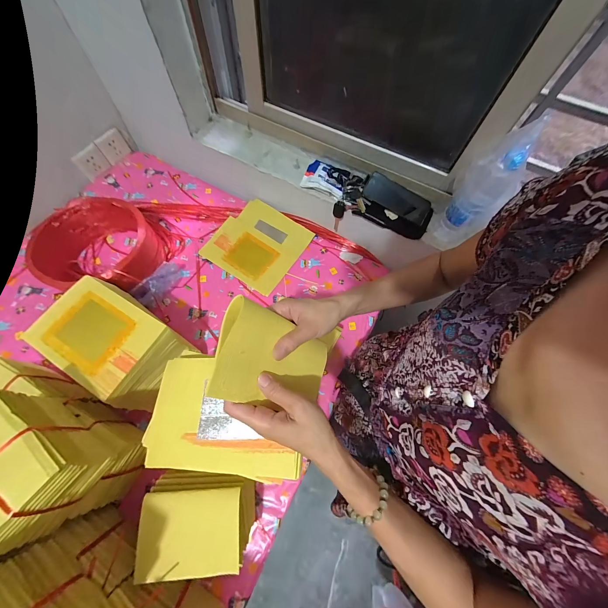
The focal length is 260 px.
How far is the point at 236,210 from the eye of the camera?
0.823 metres

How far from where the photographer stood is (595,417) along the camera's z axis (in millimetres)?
134

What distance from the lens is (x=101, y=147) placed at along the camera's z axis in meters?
0.835

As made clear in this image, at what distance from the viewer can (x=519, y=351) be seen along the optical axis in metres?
0.180

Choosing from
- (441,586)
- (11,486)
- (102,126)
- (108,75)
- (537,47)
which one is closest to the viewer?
(441,586)

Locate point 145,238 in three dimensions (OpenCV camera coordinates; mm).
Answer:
(-418, -172, 672)

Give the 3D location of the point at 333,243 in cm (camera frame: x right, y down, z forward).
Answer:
(8.7, -18.3, 76.8)

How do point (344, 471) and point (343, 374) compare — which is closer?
point (344, 471)

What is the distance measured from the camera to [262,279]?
0.716 m

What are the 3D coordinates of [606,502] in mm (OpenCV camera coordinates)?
(153, 100, 129)

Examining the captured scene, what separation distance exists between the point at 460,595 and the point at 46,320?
2.495 feet

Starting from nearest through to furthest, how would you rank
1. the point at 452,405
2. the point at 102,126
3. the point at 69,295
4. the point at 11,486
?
the point at 452,405, the point at 11,486, the point at 69,295, the point at 102,126

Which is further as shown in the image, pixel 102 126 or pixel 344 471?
pixel 102 126

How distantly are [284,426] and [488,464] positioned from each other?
172 millimetres

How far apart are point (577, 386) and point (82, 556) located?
64.0 centimetres

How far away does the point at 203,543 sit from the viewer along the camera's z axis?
41.3 centimetres

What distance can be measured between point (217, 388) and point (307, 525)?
4.085 ft

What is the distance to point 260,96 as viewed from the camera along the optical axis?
674 mm

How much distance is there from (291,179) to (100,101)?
26.73 inches

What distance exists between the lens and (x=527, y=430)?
0.164 meters

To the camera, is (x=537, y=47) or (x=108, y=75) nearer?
(x=537, y=47)

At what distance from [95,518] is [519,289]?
2.329ft

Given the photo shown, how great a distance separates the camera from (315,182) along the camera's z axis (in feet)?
2.163
